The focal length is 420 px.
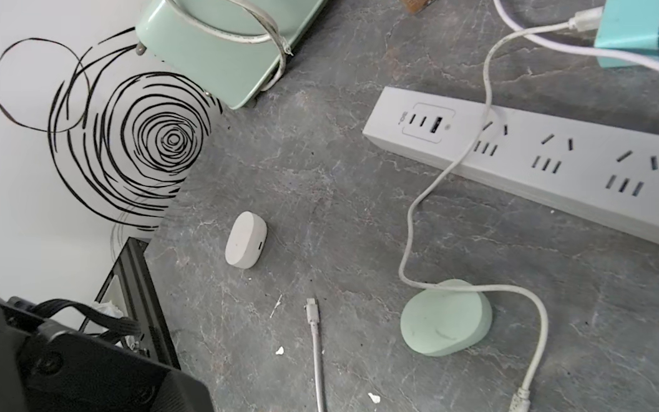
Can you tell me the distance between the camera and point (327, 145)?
1.354ft

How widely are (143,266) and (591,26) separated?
22.82 inches

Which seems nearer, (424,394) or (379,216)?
(424,394)

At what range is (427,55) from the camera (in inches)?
16.39

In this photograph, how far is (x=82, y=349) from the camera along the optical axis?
132 mm

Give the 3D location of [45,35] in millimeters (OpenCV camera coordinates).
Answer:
(-398, -219, 595)

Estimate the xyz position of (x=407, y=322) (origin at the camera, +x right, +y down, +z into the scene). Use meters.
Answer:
(0.054, 0.077, 0.289)

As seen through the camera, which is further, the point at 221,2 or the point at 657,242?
the point at 221,2

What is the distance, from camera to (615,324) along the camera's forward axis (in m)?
0.24

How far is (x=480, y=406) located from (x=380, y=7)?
1.285 ft

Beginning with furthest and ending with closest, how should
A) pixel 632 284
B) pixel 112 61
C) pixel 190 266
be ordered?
pixel 112 61 → pixel 190 266 → pixel 632 284

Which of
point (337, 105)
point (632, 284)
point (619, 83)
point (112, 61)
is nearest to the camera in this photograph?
point (632, 284)

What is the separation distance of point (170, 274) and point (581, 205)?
0.45 metres

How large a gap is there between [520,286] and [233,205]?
1.019 feet

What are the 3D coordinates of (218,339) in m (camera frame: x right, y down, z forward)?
(-0.114, 0.128, 0.413)

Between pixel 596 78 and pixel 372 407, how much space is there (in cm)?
27.7

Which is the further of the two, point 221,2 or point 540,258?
point 221,2

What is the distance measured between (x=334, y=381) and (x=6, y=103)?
610 mm

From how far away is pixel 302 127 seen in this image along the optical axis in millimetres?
441

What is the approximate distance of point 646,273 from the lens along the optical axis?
25.1 cm

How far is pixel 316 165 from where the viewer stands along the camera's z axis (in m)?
0.41

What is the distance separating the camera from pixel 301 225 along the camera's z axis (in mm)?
380

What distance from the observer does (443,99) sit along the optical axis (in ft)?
1.16
